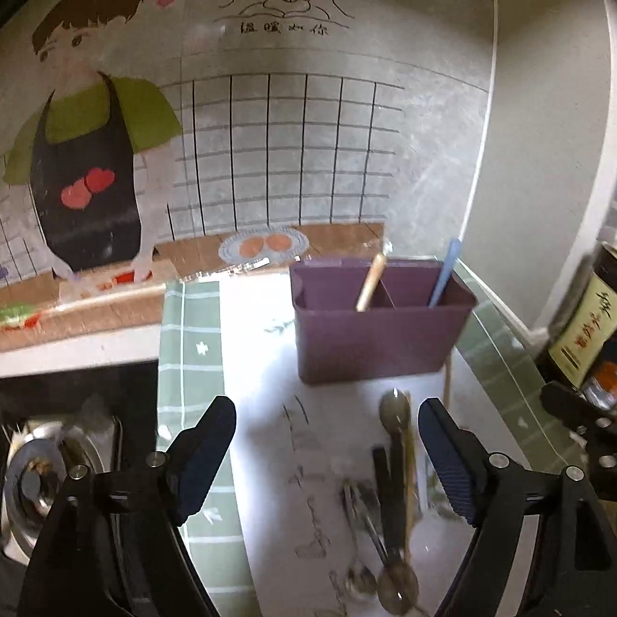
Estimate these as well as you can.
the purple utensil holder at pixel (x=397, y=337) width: 11 centimetres
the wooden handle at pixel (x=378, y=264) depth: 30 centimetres
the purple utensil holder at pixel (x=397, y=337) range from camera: 28 centimetres
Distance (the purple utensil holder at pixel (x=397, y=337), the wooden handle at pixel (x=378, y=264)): 8 centimetres
